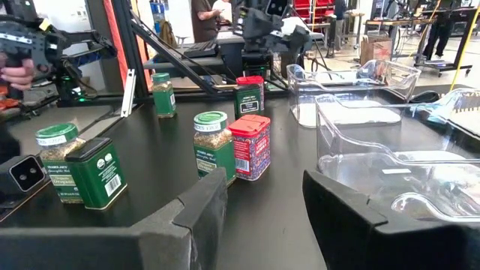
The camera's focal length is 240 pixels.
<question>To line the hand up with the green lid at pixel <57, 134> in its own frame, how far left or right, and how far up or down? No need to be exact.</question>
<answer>Left 25 cm / down 5 cm</answer>
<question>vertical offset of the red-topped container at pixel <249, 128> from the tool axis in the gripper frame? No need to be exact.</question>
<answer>Down 6 cm</answer>
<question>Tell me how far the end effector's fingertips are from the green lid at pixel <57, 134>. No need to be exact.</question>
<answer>32 cm</answer>
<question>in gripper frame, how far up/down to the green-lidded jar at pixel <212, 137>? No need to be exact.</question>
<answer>Down 6 cm</answer>
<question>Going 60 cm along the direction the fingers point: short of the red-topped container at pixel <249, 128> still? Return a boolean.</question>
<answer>False</answer>
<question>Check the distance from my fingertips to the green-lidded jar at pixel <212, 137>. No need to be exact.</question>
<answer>22 cm</answer>
